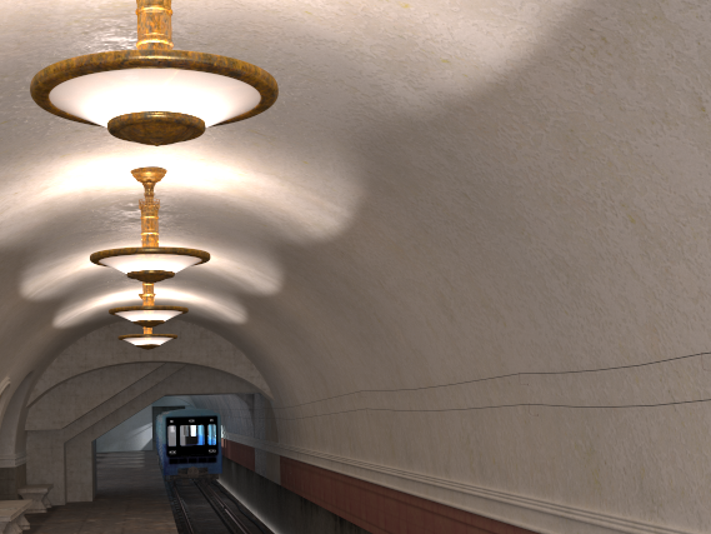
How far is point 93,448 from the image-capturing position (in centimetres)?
2590

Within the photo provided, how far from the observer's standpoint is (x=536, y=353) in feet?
25.5

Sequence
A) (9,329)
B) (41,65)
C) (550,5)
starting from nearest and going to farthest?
(550,5), (41,65), (9,329)

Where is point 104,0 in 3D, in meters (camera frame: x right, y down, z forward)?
(-1.24, -1.31, 5.51)

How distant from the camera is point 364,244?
970 centimetres

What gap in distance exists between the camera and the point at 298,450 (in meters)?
21.2

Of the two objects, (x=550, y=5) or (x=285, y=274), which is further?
(x=285, y=274)

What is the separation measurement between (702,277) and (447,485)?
5903 mm

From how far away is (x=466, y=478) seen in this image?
402 inches

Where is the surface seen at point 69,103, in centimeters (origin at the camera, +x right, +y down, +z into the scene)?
(-115, -66, 444)

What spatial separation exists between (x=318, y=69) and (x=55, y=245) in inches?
249

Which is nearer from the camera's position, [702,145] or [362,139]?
[702,145]

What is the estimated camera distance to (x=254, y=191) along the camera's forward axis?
385 inches

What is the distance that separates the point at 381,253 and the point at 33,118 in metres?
3.43

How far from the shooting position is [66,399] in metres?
23.7

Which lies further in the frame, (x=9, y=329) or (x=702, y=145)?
(x=9, y=329)

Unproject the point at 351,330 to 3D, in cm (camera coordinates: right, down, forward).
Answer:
(-5, 74, 1290)

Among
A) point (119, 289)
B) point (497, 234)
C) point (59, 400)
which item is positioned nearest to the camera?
point (497, 234)

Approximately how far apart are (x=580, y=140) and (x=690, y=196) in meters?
0.66

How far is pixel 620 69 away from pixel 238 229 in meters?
7.38

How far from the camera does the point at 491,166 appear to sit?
6.44 meters

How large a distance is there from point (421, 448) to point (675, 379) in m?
6.04

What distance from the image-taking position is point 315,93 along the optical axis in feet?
22.2
